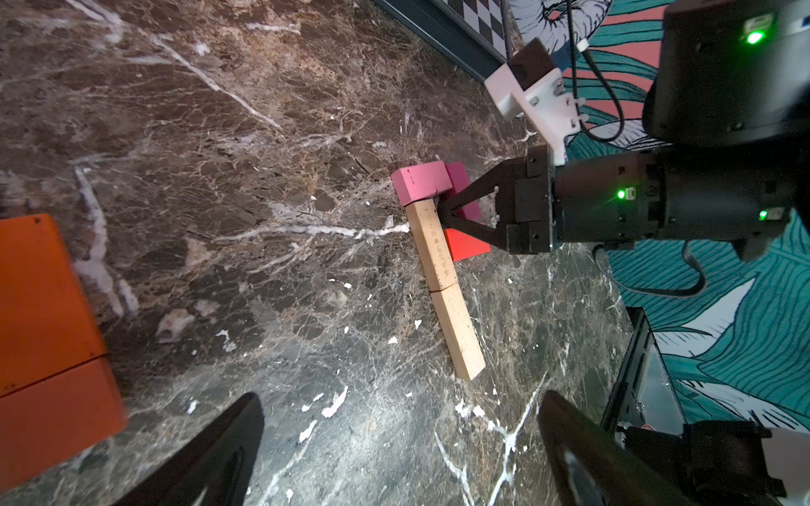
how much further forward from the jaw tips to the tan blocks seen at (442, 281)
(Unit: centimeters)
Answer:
14.5 cm
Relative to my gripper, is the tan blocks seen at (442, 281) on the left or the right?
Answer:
right
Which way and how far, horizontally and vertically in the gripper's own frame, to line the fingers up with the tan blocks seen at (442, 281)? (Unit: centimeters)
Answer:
right 3.9 cm; down 4.9 cm
